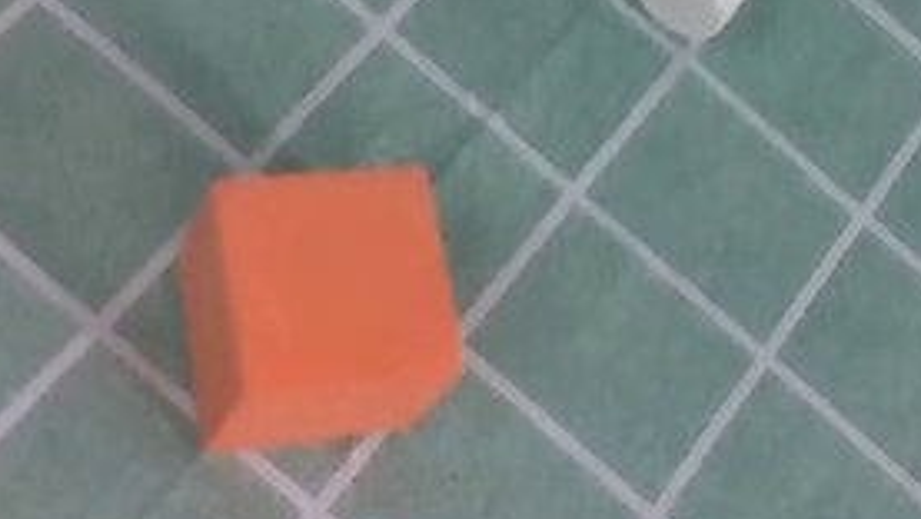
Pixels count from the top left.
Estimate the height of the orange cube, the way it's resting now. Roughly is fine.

4 centimetres

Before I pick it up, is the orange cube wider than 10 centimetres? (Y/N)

N

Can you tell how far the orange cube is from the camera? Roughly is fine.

31 centimetres

